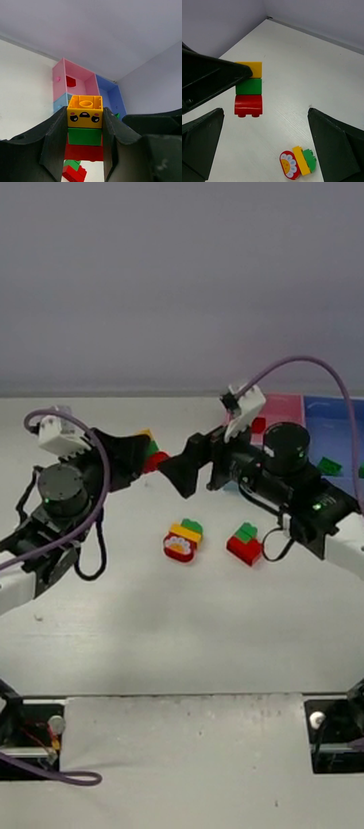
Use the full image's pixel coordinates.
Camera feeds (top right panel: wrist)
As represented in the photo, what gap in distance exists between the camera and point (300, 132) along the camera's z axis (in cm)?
41.7

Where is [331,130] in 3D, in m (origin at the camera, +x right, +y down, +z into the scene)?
(0.037, 0.025, 0.097)

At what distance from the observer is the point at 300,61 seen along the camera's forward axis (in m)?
0.558

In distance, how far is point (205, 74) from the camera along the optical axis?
15.5 centimetres

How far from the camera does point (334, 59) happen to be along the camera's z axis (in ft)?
1.722

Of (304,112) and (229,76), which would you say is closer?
(229,76)

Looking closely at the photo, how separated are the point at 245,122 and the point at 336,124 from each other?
1.326ft

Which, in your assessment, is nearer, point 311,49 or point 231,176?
point 231,176

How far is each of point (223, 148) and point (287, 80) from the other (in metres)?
0.301

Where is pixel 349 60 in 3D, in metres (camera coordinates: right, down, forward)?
(0.255, -0.101, 0.508)

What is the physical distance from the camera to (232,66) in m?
0.162

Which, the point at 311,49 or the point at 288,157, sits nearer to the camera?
the point at 288,157

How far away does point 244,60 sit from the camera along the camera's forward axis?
0.633 meters

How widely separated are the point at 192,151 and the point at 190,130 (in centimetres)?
1.3

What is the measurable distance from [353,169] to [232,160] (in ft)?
1.344

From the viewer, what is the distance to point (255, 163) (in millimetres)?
399

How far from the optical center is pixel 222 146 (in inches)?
17.59
